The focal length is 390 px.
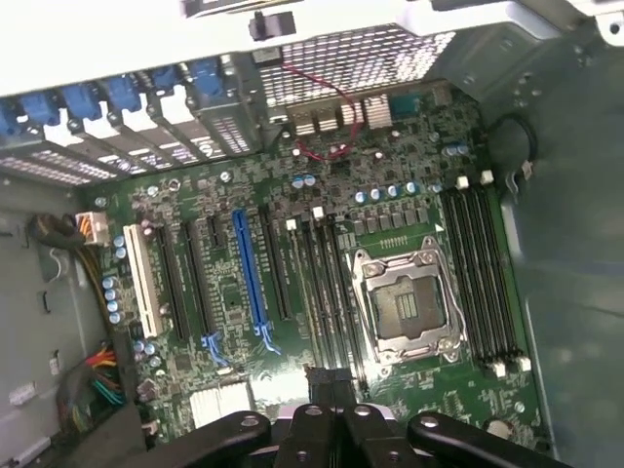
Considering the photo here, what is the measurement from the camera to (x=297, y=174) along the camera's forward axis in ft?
1.029

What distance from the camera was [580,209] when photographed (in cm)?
23.1

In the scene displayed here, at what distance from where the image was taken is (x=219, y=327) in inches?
12.17

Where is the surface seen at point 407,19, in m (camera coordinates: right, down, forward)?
(0.043, -0.098, 0.170)

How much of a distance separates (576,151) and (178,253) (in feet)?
0.933

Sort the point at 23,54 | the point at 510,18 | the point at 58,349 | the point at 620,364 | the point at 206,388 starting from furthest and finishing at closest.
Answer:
the point at 206,388
the point at 58,349
the point at 620,364
the point at 510,18
the point at 23,54

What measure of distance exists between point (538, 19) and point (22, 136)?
0.864ft

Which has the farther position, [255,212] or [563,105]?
[255,212]

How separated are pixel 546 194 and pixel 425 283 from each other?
10.8 cm

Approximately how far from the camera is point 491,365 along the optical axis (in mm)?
300

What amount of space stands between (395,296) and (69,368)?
0.241 metres

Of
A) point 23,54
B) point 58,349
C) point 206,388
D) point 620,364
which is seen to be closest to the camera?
point 23,54

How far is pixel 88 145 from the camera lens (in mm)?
222

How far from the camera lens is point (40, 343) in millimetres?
236

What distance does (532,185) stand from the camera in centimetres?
27.5

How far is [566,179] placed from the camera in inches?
9.37

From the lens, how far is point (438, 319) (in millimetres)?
312

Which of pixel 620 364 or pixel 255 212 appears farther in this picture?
pixel 255 212

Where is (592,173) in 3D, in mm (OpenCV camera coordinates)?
(160, -37, 216)

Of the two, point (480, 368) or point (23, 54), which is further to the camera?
point (480, 368)

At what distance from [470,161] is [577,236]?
0.351 feet

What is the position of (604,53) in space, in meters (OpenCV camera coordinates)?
(0.145, -0.092, 0.188)

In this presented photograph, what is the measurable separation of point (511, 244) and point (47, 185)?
359mm
